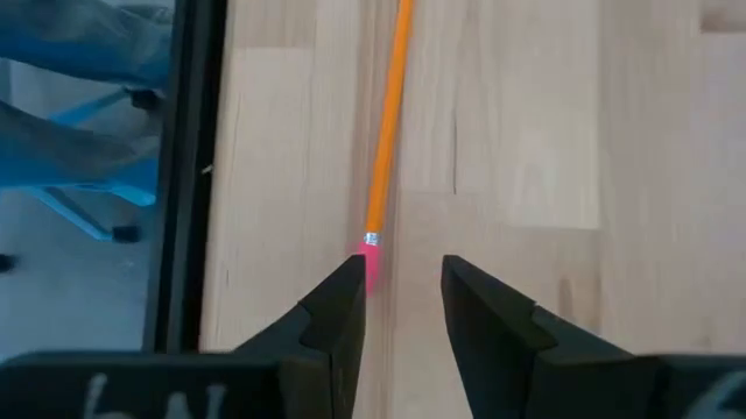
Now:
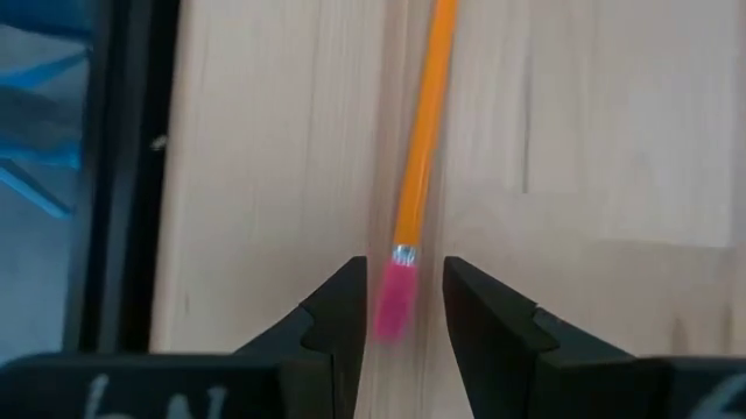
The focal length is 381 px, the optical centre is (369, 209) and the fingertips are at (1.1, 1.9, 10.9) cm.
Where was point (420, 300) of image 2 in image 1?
[384, 271]
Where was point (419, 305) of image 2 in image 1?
[383, 275]
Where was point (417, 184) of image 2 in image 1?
[381, 183]
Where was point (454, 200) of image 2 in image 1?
[406, 202]
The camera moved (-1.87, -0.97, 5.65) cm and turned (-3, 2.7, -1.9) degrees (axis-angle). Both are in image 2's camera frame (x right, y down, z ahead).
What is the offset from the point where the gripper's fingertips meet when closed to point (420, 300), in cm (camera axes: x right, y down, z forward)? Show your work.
Match in image 1: (384, 271)
Lens distortion: small
With the camera's turn undone = (384, 271) rotated by (3, -2.7, 1.9) degrees = (364, 251)
Disparity in x = 364 - 420 = -56 px
Pixels from centre = 364 - 369 = -5 px
Depth = (focal length · move right - pixels from centre · move ahead) / disparity = (381 · (-1.87) - (-5) · 5.65) / (-56) = (-712.47 - (-28.25)) / (-56) = -684.22 / (-56) = 12.2 cm
Right of the camera = (x - centre x) · depth / focal length = (420 - 369) · 12.2 / 381 = 1.6 cm
Down from the camera = (y - centre y) · depth / focal length = (300 - 209) · 12.2 / 381 = 2.9 cm
Offset = (right, down, depth) - fingertips = (1.6, 2.9, 12.2) - (1.1, 1.9, 10.9) = (0.5, 1.0, 1.3) cm
If I closed now, would that point be between the fingertips? maybe
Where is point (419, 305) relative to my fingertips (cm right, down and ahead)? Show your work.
Match in image 1: (383, 275)
Lens distortion: small
With the camera's turn undone = (383, 275) rotated by (3, -2.7, 1.9) degrees = (363, 255)
Disparity in x = 363 - 419 = -56 px
Pixels from centre = 363 - 369 = -6 px
Depth = (focal length · move right - pixels from centre · move ahead) / disparity = (381 · (-1.87) - (-6) · 5.65) / (-56) = (-712.47 - (-33.9)) / (-56) = -678.57 / (-56) = 12.1 cm
Right of the camera = (x - centre x) · depth / focal length = (419 - 369) · 12.1 / 381 = 1.6 cm
Down from the camera = (y - centre y) · depth / focal length = (305 - 209) · 12.1 / 381 = 3.0 cm
Offset = (right, down, depth) - fingertips = (1.6, 3.0, 12.1) - (1.1, 1.9, 10.9) = (0.5, 1.1, 1.2) cm
If I closed now, would that point be between the fingertips? maybe
